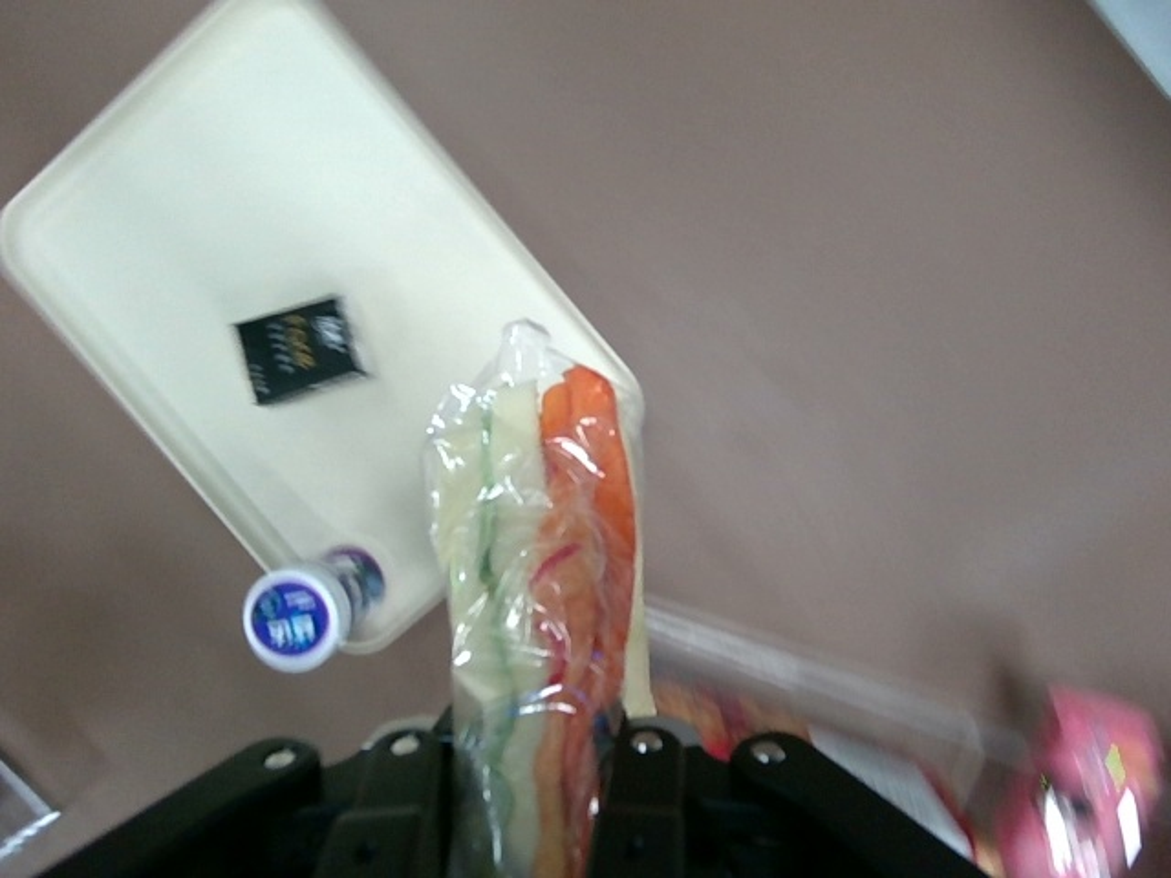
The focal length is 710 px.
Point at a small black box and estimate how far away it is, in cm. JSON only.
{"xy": [302, 350], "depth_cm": 44.1}
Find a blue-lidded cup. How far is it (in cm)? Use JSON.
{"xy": [295, 621], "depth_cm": 38.8}
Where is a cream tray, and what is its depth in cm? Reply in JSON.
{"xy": [204, 203], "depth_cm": 46.5}
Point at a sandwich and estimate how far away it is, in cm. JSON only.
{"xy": [540, 569], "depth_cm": 13.7}
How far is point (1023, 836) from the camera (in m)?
0.396
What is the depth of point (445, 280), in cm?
46.1
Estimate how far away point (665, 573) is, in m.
0.464
